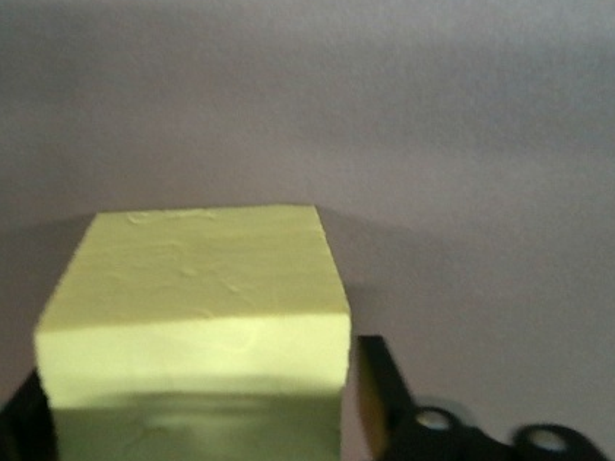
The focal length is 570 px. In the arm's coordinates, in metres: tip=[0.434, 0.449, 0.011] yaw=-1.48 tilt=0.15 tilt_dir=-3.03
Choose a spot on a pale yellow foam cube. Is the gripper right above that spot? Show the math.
Pale yellow foam cube: at (197, 378)
Where the gripper would land: (221, 352)
Error right in the image ≈ -0.002 m
Error up in the image ≈ 0.026 m (measured in the arm's xy plane; from this camera angle, the point appears below the landing spot)
Image right, in the arm's axes = (cos(yaw), sin(yaw)) = (cos(-1.48), sin(-1.48)) = (0.091, -0.996)
Image up, in the arm's axes = (-sin(yaw), cos(yaw)) = (0.996, 0.091)
Move = error right × image right + error up × image up = -0.002 × (0.091, -0.996) + 0.026 × (0.996, 0.091) = (0.026, 0.004) m
New position = tip + move = (0.434, 0.449) + (0.026, 0.004) = (0.460, 0.453) m
Distance to move = √(0.026² + 0.004²) = 0.026 m
Lined up (within 0.02 m)? 0.026 ≥ 0.02, so no
